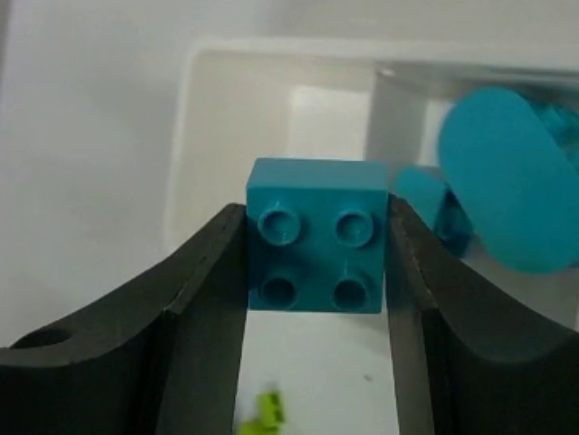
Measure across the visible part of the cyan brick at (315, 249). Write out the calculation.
Actual size ≈ 3.4 cm
Edges: (314, 310), (318, 159)
Apparent size = √((318 - 314)² + (310 - 159)²) = 151 px
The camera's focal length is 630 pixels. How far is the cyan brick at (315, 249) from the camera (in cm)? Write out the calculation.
Distance = focal length × actual size / apparent size = 630 × 3.4 / 151 = 14.2 cm
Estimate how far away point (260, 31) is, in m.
0.336
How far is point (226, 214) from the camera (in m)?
0.134
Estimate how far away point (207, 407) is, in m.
0.096
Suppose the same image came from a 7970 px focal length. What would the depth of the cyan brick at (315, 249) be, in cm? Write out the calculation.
Distance = focal length × actual size / apparent size = 7970 × 3.4 / 151 = 179.5 cm
